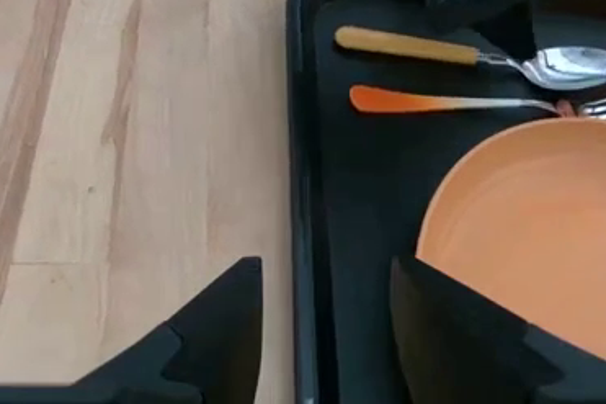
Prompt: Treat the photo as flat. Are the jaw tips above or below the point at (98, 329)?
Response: In the photo, the jaw tips are above the point at (98, 329).

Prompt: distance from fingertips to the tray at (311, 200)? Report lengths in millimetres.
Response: Distance is 178 mm.

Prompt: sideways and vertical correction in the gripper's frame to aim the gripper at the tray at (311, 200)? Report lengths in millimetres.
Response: It's 8 mm right and 52 mm down.

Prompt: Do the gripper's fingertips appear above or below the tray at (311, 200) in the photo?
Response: In the photo, the gripper's fingertips are below the tray at (311, 200).

